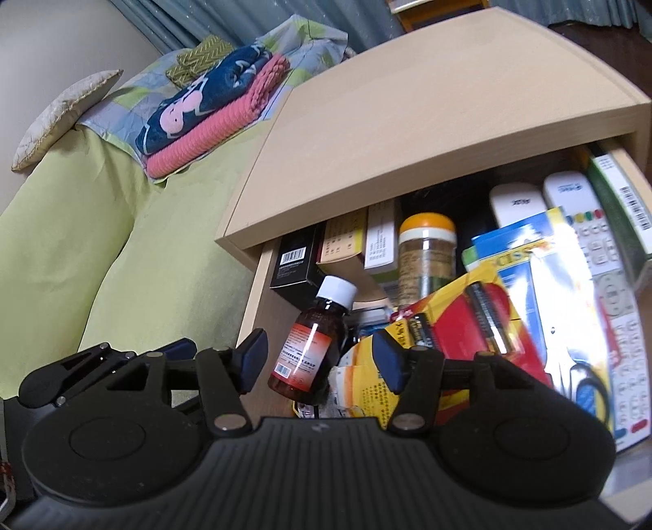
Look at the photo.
pixel of the battery pack = 469,322
depth reading for point 382,59 = 32 cm.
brown bottle position in the image = 312,343
